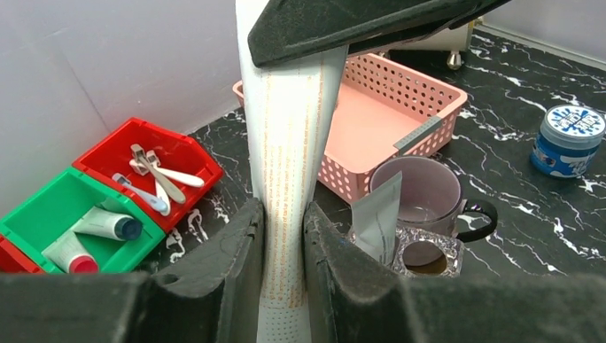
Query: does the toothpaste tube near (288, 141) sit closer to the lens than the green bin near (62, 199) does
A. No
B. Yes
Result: B
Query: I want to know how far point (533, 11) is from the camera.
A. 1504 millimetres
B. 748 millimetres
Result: B
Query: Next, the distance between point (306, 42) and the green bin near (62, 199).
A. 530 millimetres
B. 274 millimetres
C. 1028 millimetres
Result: A
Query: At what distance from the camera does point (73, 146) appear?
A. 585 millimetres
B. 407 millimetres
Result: A
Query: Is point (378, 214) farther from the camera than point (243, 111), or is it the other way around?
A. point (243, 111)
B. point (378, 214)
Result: A
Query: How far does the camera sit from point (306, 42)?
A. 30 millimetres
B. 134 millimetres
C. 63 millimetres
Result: B
